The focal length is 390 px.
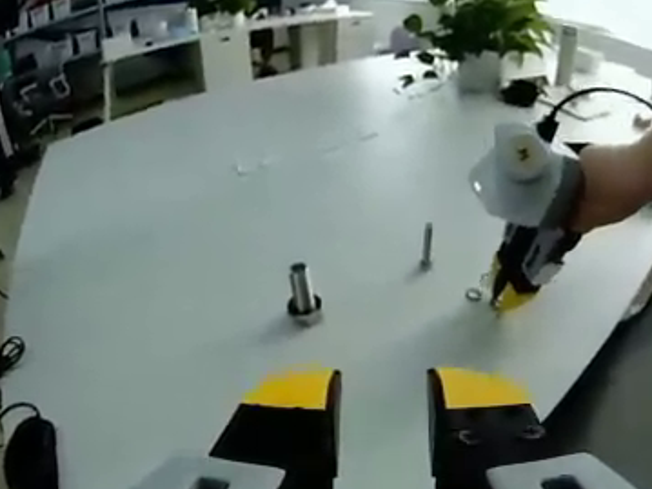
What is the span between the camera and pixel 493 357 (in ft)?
1.085

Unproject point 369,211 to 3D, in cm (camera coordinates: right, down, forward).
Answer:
(6.1, -4.6, 53.6)

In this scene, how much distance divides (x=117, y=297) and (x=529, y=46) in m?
1.106

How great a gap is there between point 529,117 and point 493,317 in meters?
0.669

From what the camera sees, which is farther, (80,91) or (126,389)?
(80,91)

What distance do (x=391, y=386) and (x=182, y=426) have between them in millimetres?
192

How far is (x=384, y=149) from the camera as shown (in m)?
0.689

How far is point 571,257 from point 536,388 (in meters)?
0.212

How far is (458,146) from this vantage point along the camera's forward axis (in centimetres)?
68.8

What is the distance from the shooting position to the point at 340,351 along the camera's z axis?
0.358 m

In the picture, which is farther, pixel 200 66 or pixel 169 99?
pixel 169 99

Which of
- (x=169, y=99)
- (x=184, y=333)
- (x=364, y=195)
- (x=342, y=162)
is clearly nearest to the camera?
(x=184, y=333)

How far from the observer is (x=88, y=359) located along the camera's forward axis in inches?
14.10

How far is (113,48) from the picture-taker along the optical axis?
2.298m

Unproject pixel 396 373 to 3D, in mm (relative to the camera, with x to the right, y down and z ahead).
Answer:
(61, 119, 334)

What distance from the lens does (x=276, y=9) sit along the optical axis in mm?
3513

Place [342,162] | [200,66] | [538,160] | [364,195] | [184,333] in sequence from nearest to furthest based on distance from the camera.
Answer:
[538,160], [184,333], [364,195], [342,162], [200,66]

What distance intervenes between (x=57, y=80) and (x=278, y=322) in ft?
16.071

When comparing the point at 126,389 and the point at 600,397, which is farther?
the point at 126,389

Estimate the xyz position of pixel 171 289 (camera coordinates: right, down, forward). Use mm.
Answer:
(-188, 58, 440)

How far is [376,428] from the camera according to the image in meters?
0.293

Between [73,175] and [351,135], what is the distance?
63.2cm

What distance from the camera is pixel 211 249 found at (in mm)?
496
